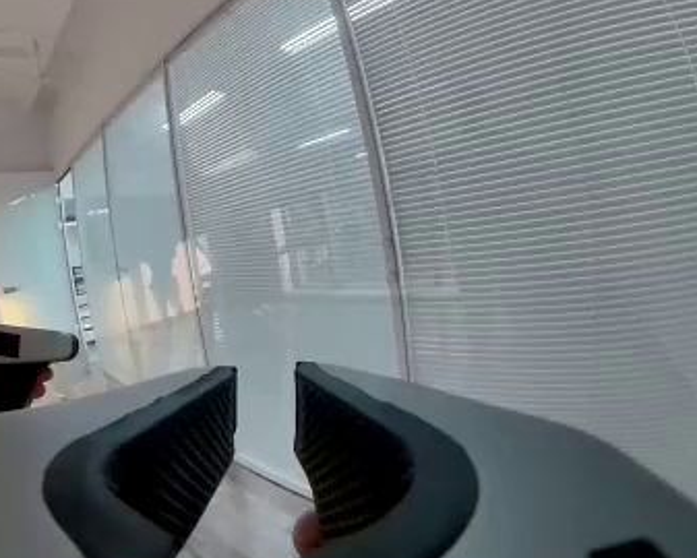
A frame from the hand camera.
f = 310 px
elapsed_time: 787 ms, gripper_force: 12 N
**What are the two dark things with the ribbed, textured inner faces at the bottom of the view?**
They're the gripper's finger pads.

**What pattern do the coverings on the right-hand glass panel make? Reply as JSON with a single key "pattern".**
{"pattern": "thin horizontal stripes"}

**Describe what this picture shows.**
A gripper's two open jaws point toward a long glass partition wall in a bright indoor space, with blinds behind some of the panels.

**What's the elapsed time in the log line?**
787 ms

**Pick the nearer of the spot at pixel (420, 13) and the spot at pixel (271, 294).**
Pretty sure it's the spot at pixel (420, 13).

